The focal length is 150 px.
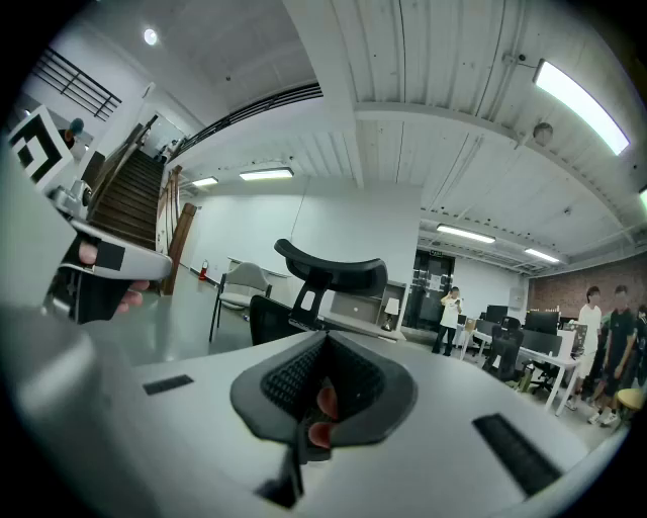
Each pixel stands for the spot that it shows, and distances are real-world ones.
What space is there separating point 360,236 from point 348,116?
4.935 feet

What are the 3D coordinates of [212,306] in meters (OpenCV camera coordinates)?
(-1.637, 0.702, 1.883)

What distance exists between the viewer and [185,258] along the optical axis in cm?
342.9

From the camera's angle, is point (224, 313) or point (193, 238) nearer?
point (224, 313)

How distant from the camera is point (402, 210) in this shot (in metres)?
2.11

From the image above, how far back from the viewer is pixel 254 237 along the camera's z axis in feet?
9.10

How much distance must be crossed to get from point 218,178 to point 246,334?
4.04m

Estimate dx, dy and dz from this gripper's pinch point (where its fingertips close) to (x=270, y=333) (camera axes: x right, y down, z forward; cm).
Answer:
(-18.0, 20.5, 36.9)

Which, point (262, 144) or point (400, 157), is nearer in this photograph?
point (400, 157)

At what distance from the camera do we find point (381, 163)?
196.3 centimetres

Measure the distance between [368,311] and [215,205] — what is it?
4392mm

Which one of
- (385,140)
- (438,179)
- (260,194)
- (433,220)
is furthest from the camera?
(260,194)

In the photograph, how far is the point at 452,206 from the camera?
88.95 inches

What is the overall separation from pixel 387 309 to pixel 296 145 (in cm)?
264.7

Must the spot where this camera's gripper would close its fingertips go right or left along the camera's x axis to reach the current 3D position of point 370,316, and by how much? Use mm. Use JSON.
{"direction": "right", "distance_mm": 601}

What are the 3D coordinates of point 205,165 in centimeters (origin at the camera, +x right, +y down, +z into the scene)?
(-289.3, -224.0, 280.8)

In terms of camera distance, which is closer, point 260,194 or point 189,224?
point 189,224

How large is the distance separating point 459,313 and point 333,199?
3.54 meters

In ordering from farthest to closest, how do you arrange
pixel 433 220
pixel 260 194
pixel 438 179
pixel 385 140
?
pixel 260 194 > pixel 433 220 > pixel 438 179 > pixel 385 140

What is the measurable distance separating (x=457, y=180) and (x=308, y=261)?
104.27 inches

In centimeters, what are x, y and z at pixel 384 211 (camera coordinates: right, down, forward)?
(90.1, -69.7, 218.3)

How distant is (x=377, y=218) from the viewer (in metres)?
2.19

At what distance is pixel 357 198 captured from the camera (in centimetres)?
236.0

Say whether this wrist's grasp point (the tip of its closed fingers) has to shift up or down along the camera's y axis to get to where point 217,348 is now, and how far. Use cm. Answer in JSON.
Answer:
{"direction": "down", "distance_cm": 74.3}

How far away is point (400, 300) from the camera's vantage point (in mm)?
1791

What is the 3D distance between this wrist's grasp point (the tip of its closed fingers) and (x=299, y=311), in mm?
274

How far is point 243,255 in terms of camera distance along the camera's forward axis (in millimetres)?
2752
